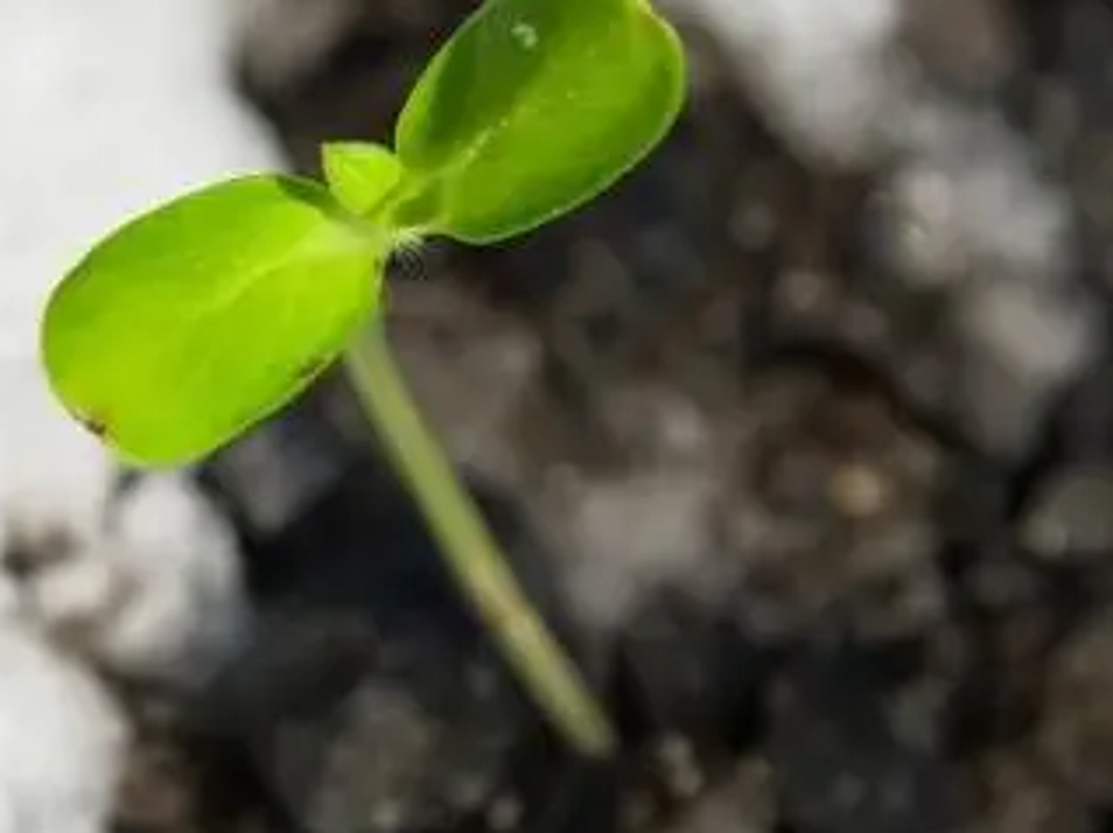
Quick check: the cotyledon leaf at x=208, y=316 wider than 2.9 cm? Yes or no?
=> No
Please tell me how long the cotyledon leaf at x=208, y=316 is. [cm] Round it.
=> 2 cm
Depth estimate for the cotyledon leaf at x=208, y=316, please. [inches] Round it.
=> 12 in
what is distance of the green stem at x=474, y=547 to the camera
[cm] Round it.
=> 36 cm
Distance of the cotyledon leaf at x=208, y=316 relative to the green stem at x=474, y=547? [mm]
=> 48 mm
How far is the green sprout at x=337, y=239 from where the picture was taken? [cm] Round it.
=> 32 cm
